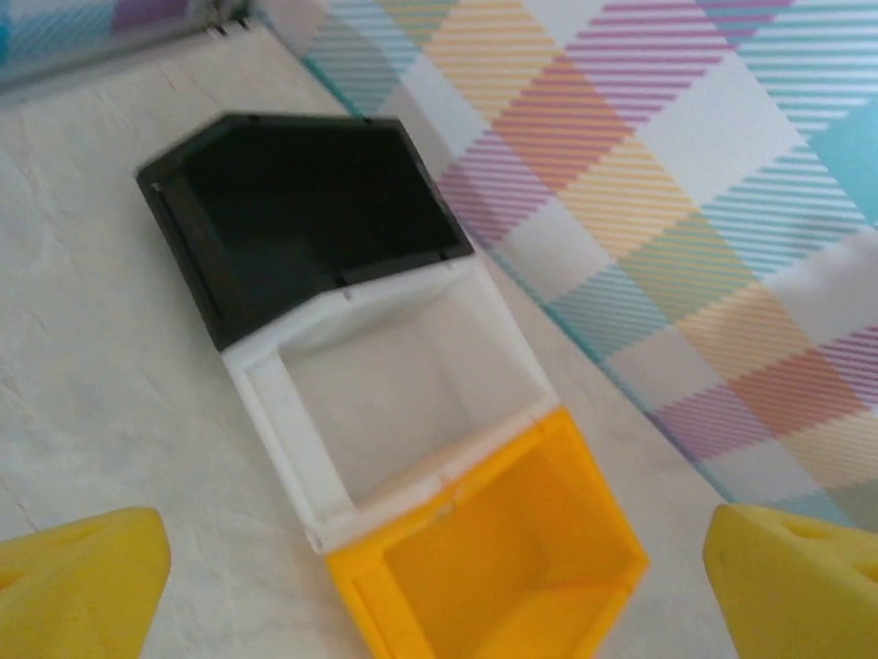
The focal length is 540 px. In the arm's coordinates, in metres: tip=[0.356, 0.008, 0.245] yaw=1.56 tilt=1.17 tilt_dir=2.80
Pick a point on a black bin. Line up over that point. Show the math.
Black bin: at (185, 253)
Going straight down, the gripper lands at: (126, 637)
Gap right in the picture ≈ -0.031 m (measured in the arm's xy plane; from this camera angle, the point appears right of the landing spot)
Gap up in the picture ≈ 0.185 m
Picture right, in the arm's axes = (cos(yaw), sin(yaw)) = (cos(1.56), sin(1.56)) = (0.011, 1.000)
Picture up, in the arm's axes = (-sin(yaw), cos(yaw)) = (-1.000, 0.011)
Move = gap right × picture right + gap up × picture up = -0.031 × (0.011, 1.000) + 0.185 × (-1.000, 0.011) = (-0.185, -0.029) m
Target = tip + move = (0.356, 0.008) + (-0.185, -0.029) = (0.171, -0.021) m
Distance to move = √((-0.185)² + (-0.029)²) = 0.187 m
Lined up before moving (within 0.02 m)? 0.187 ≥ 0.02, so no
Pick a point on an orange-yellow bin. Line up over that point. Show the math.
Orange-yellow bin: at (480, 592)
Going straight down, the gripper lands at: (126, 637)
Gap right in the picture ≈ 0.207 m
Gap up in the picture ≈ 0.035 m
Picture right, in the arm's axes = (cos(yaw), sin(yaw)) = (cos(1.56), sin(1.56)) = (0.011, 1.000)
Picture up, in the arm's axes = (-sin(yaw), cos(yaw)) = (-1.000, 0.011)
Move = gap right × picture right + gap up × picture up = 0.207 × (0.011, 1.000) + 0.035 × (-1.000, 0.011) = (-0.033, 0.207) m
Target = tip + move = (0.356, 0.008) + (-0.033, 0.207) = (0.323, 0.215) m
Distance to move = √((-0.033)² + 0.207²) = 0.210 m
Lined up before moving (within 0.02 m)? 0.210 ≥ 0.02, so no
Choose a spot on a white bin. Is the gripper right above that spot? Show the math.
White bin: at (268, 413)
Going straight down, the gripper lands at: (126, 637)
Gap right in the picture ≈ 0.033 m
Gap up in the picture ≈ 0.104 m
Picture right, in the arm's axes = (cos(yaw), sin(yaw)) = (cos(1.56), sin(1.56)) = (0.011, 1.000)
Picture up, in the arm's axes = (-sin(yaw), cos(yaw)) = (-1.000, 0.011)
Move = gap right × picture right + gap up × picture up = 0.033 × (0.011, 1.000) + 0.104 × (-1.000, 0.011) = (-0.104, 0.034) m
Target = tip + move = (0.356, 0.008) + (-0.104, 0.034) = (0.252, 0.042) m
Distance to move = √((-0.104)² + 0.034²) = 0.109 m
Lined up (within 0.02 m)? 0.109 ≥ 0.02, so no
